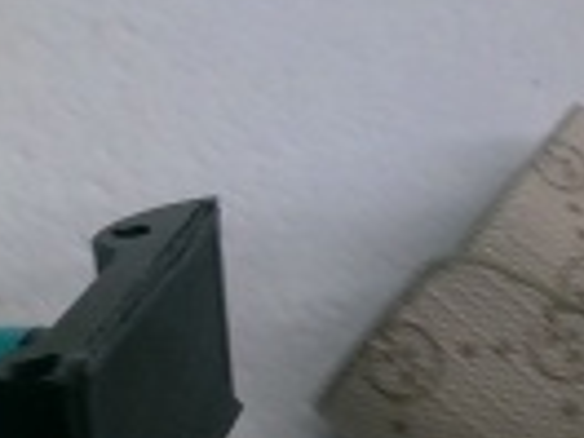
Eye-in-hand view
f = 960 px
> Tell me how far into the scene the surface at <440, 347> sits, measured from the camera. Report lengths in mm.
115
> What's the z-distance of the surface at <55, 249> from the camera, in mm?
133
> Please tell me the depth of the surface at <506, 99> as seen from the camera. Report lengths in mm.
157
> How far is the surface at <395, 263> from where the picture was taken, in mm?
139
